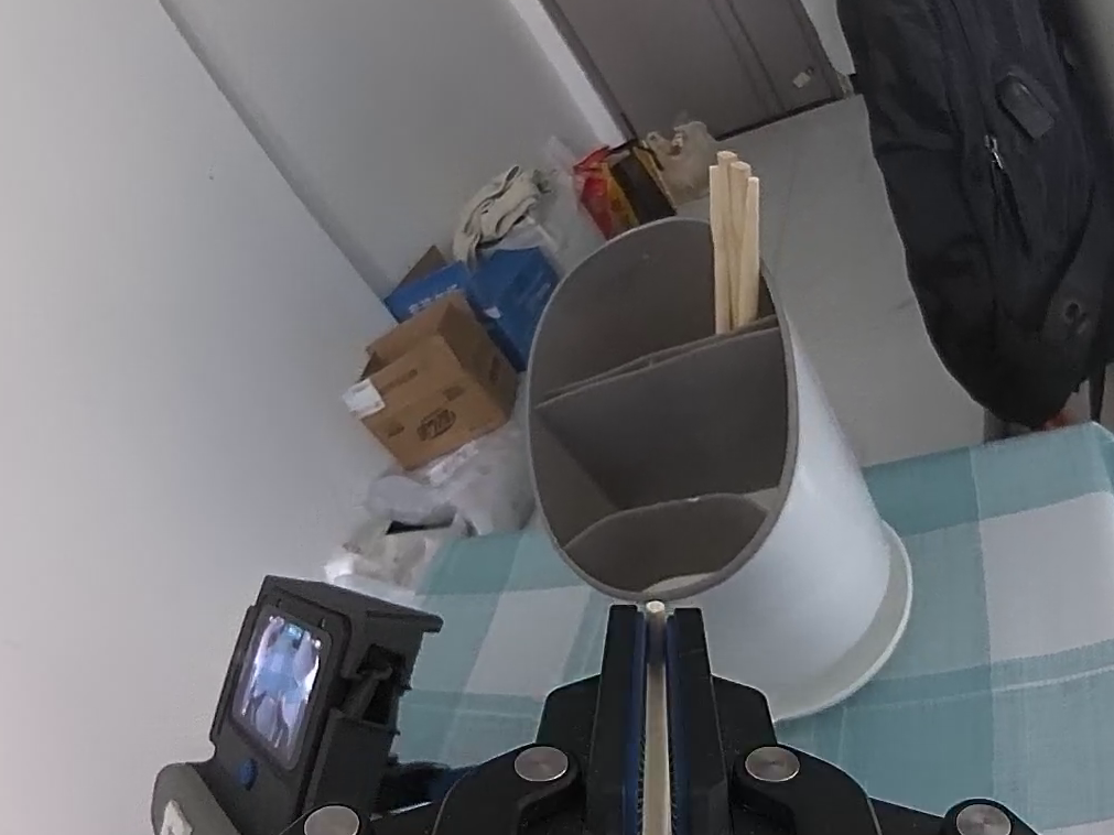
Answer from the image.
**Question:** Of the right or left border of the picture, which does the black backpack at (990, 145) sit nearer to?
**Answer:** Right

**Question:** If this photo were mirrored left to right, would the black backpack at (990, 145) end up on the left half?
**Answer:** Yes

